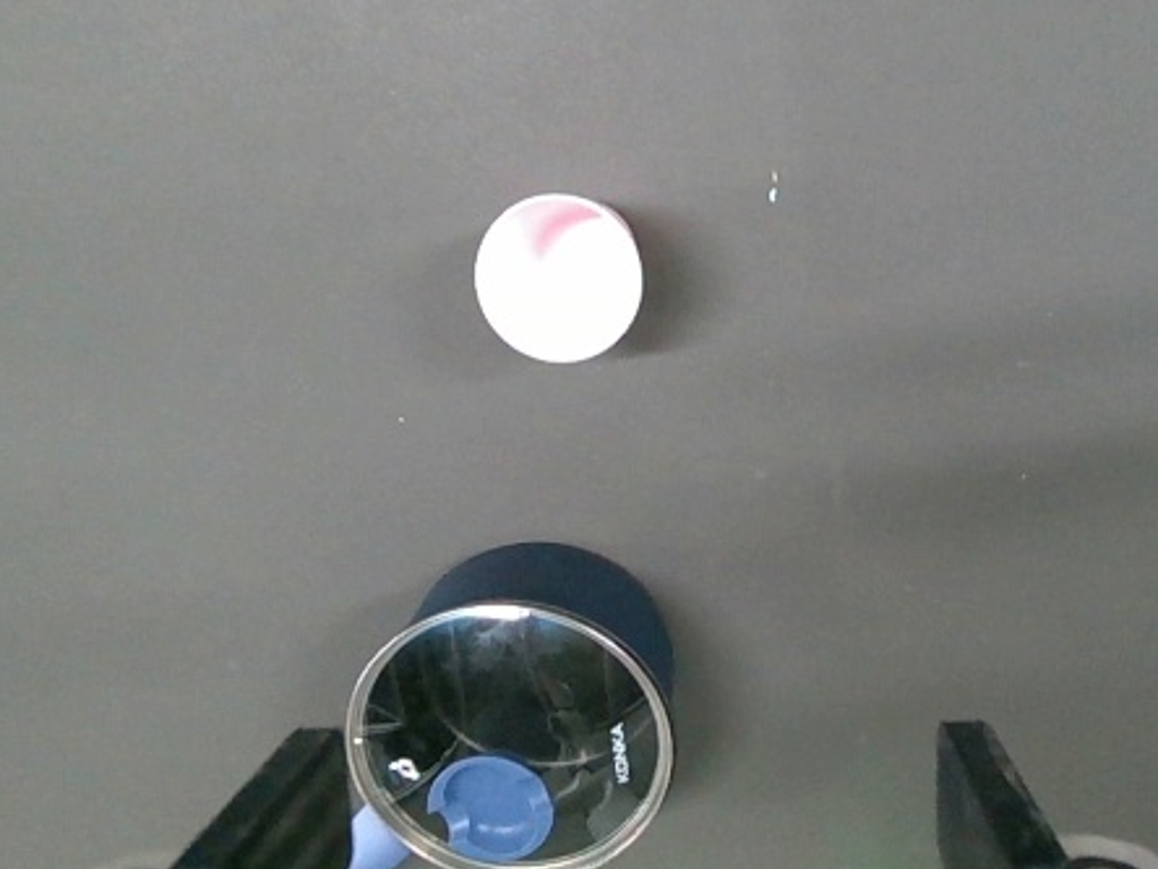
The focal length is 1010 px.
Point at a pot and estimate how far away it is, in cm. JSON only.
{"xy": [512, 742], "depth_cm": 51.1}
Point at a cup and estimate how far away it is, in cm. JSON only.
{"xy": [559, 277], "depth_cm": 46.8}
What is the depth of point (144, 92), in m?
0.513
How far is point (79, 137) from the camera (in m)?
0.520
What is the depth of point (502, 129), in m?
0.516
